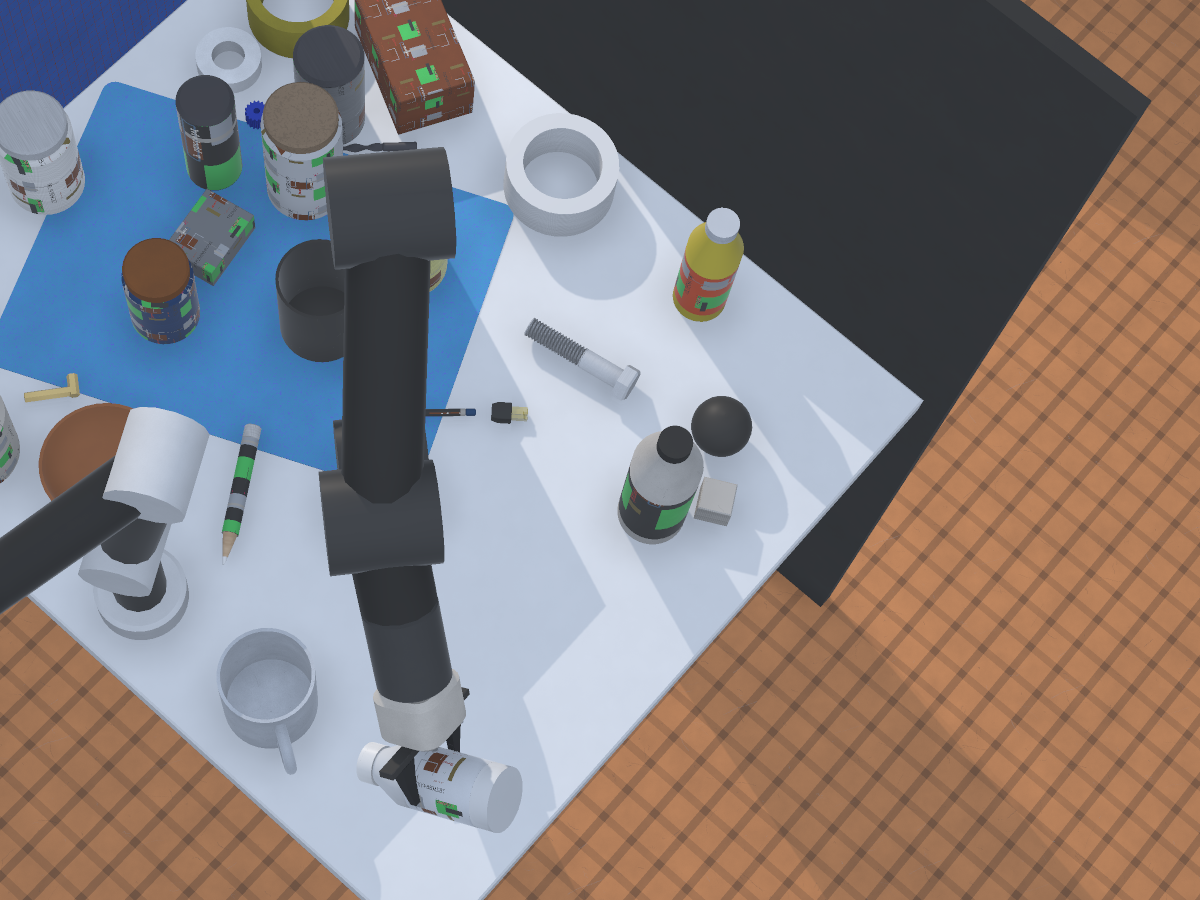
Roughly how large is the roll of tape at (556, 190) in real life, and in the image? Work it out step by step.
True span ≈ 11.9 cm
Opposite edges: (548, 234), (572, 114)
Span in the image = √((572 - 548)² + (234 - 114)²) = 122 px
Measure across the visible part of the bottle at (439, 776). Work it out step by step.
True span ≈ 4.7 cm
Opposite edges: (430, 813), (447, 749)
Span in the image = √((447 - 430)² + (813 - 749)²) = 66 px
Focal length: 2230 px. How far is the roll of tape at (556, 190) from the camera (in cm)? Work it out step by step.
Distance from the camera = focal length · true span / span in the image = 2230 · 11.9 / 122 = 217.5 cm
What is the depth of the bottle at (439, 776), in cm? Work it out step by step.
Distance from the camera = focal length · true span / span in the image = 2230 · 4.7 / 66 = 158.8 cm
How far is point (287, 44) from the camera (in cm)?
217.1
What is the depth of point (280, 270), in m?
2.008
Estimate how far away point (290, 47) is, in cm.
217.6
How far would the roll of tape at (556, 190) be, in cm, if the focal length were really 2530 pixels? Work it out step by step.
Distance from the camera = focal length · true span / span in the image = 2530 · 11.9 / 122 = 246.8 cm
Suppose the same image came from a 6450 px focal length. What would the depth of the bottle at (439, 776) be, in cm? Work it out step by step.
Distance from the camera = focal length · true span / span in the image = 6450 · 4.7 / 66 = 459.3 cm
